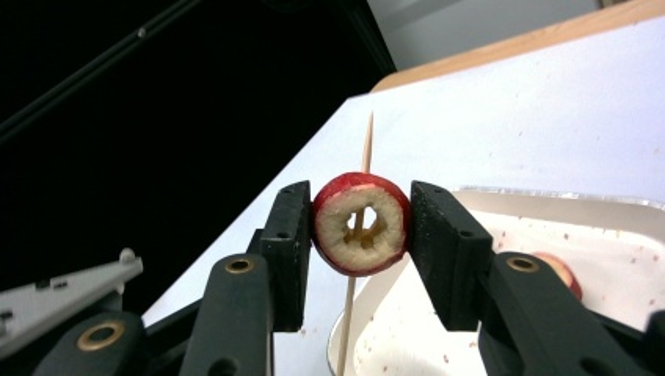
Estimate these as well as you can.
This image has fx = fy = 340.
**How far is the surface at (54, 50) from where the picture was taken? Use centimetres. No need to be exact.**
Looks like 87 cm.

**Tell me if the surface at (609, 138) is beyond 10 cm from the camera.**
yes

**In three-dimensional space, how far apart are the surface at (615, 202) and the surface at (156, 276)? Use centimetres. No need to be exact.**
Close to 114 cm.

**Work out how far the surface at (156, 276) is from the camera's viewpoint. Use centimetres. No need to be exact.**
The camera is 104 cm from the surface at (156, 276).

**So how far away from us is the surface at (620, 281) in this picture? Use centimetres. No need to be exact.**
16 cm.

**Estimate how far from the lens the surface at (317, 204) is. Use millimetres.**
Around 84 mm.

